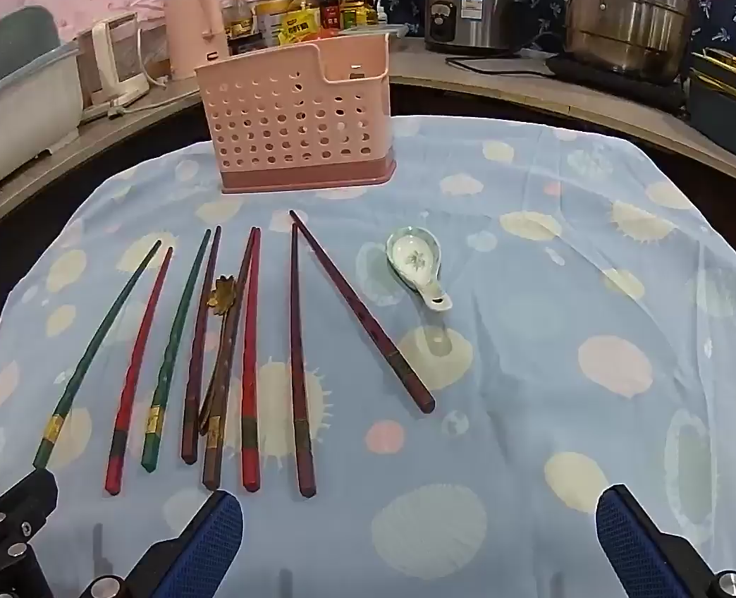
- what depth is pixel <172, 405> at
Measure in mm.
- 236 mm
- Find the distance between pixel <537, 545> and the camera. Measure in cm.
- 15.1 cm
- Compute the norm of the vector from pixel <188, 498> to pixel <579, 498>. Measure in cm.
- 18.8 cm
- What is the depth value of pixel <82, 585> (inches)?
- 5.8 in
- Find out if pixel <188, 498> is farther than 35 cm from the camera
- No
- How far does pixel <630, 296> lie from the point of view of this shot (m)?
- 0.261 m
